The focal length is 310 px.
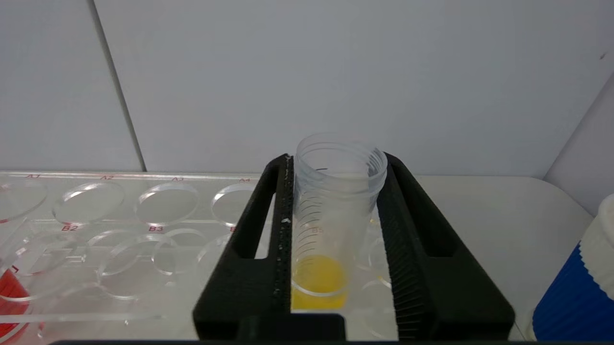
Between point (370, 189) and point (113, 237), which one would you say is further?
point (113, 237)

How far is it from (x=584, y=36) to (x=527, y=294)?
0.654 ft

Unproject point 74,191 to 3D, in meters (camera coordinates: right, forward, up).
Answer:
(-0.192, 0.254, -0.012)

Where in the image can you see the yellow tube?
(331, 225)

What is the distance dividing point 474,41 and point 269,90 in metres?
0.160

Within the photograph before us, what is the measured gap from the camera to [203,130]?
264 millimetres

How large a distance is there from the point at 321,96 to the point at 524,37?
0.159m

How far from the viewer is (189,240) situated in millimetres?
213

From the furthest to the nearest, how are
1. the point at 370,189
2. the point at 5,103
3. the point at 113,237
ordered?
1. the point at 5,103
2. the point at 113,237
3. the point at 370,189

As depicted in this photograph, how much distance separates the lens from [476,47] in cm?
23.7

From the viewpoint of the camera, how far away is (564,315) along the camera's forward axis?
153 mm

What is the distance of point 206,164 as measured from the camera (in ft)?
0.936

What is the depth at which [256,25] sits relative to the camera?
0.218 meters

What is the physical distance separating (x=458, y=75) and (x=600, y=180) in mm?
158

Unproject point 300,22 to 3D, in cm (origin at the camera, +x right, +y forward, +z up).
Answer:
(-0.6, 21.9, 10.8)

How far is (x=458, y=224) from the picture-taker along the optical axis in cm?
25.6

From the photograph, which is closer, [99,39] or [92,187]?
[99,39]

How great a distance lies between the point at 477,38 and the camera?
0.233m
